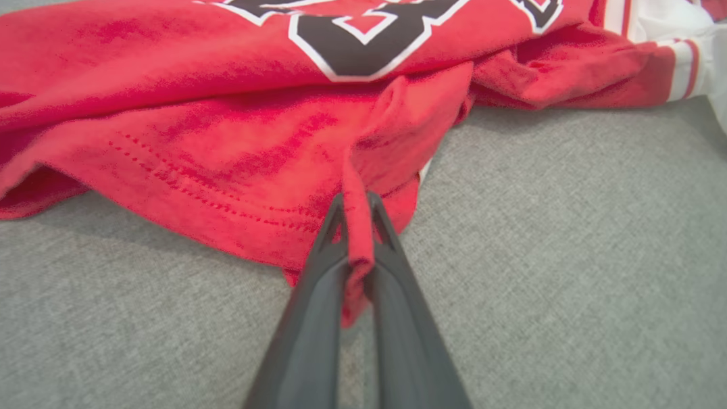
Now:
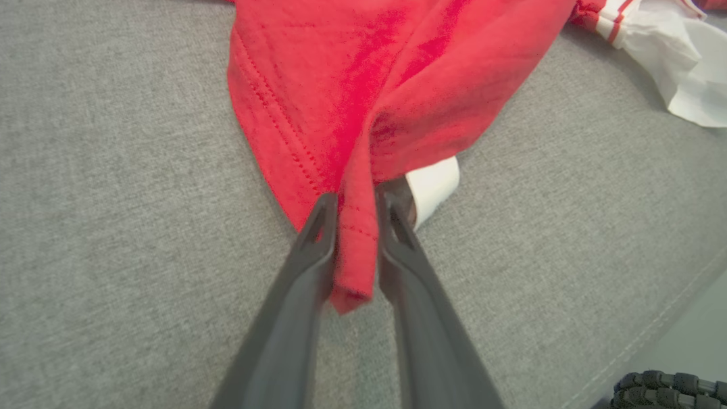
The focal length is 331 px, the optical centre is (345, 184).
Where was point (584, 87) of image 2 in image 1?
[533, 234]
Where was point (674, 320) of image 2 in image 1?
out of view
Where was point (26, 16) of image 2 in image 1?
out of view
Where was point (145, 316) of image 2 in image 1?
out of view
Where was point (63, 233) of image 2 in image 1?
out of view
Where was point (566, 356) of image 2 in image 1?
out of view
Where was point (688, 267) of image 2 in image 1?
out of view
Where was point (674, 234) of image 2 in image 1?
out of view
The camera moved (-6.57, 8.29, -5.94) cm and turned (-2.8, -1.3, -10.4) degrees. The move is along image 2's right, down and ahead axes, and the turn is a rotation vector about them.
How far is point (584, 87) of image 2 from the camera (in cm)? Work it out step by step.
Match in image 1: (533, 234)
Lens distortion: small
With the camera's turn undone = (533, 234) rotated by (2.8, 1.3, 10.4) degrees = (531, 252)
Disparity in y = 252 − 87 = 165 px
Pixels from centre = 252 − 184 = 68 px
Depth = (focal length × move down − pixels from centre × move ahead) ÷ disparity = (331 × 8.29 − 68 × (-5.94)) ÷ 165 = (2743.99 − (-403.92)) ÷ 165 = 3147.91 ÷ 165 = 19.1 cm
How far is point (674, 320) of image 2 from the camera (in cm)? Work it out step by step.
Match in image 1: out of view, so can't triangulate
Depth ≈ 14.5 cm
